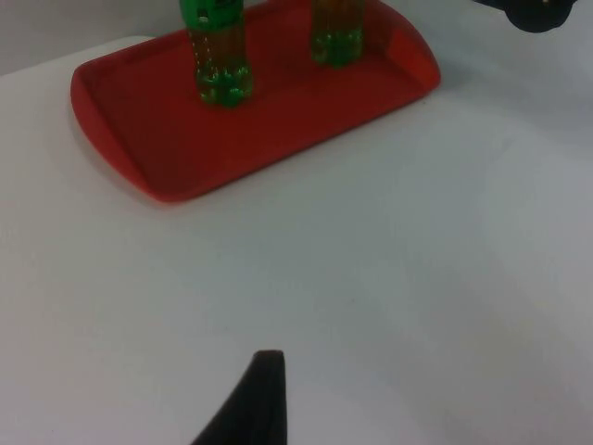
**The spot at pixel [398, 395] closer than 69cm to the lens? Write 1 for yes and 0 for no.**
1

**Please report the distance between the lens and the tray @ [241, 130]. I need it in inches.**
23.2in

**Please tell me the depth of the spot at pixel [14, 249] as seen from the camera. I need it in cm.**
49.6cm

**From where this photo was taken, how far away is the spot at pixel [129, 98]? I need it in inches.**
24.5in

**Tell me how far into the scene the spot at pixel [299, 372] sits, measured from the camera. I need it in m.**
0.418m

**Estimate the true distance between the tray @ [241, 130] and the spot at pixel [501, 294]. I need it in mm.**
301mm

